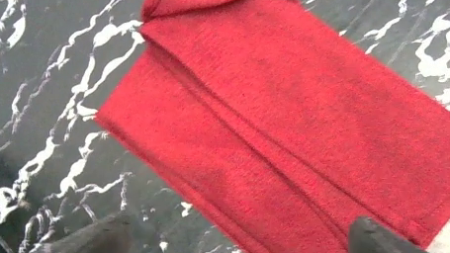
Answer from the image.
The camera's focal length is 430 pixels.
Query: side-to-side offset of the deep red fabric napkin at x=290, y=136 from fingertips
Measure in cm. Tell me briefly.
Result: For the deep red fabric napkin at x=290, y=136: 3.2 centimetres right.
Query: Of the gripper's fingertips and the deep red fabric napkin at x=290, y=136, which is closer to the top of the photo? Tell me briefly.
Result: The deep red fabric napkin at x=290, y=136 is closer to the top edge than the gripper's fingertips.
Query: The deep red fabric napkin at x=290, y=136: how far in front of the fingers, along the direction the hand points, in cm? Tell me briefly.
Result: 12.5 centimetres ahead.
